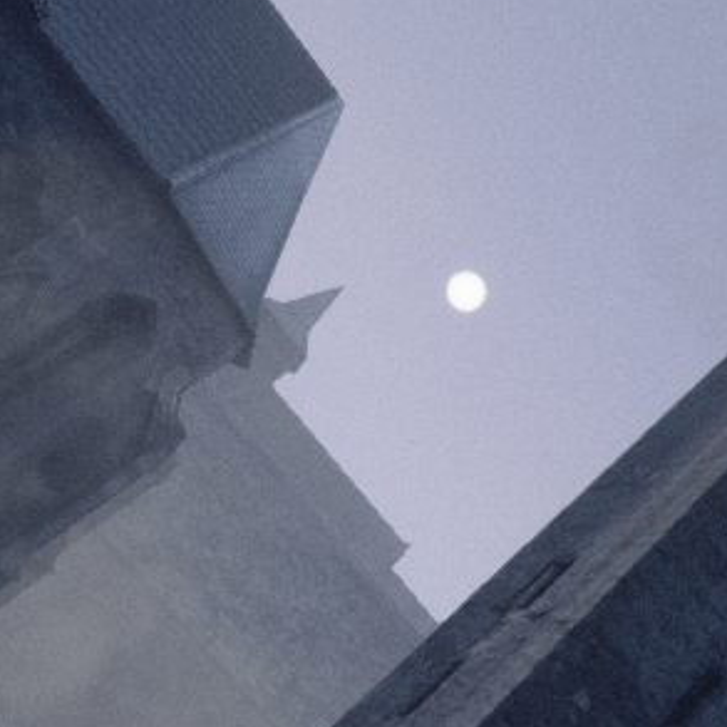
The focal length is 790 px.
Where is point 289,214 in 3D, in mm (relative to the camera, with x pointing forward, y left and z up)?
(15846, 1201, 2626)

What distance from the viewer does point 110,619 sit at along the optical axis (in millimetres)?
24750

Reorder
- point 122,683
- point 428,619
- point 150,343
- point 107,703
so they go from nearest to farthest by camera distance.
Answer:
point 150,343 < point 107,703 < point 122,683 < point 428,619

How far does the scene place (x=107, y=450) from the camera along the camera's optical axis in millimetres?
13376

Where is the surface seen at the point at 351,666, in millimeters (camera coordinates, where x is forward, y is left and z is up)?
(28456, 367, -11199)

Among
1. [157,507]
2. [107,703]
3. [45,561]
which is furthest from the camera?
[157,507]

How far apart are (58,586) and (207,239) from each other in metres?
15.3

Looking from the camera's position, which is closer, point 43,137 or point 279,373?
point 43,137

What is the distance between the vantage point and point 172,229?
43.8ft

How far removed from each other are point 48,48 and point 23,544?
23.4 ft

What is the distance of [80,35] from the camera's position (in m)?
13.5

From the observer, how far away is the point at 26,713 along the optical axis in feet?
54.2

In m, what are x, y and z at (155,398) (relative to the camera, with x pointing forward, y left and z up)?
(13.82, 3.23, -0.69)

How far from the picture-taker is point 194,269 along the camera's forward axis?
1375 centimetres

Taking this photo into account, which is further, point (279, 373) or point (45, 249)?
point (279, 373)

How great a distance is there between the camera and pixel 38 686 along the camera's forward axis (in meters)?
17.8

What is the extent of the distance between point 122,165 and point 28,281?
279 cm

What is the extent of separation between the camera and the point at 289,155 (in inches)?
624

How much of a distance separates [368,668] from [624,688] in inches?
942

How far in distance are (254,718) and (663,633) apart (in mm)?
20764

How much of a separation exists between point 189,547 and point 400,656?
9.63 m

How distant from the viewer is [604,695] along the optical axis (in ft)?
21.8
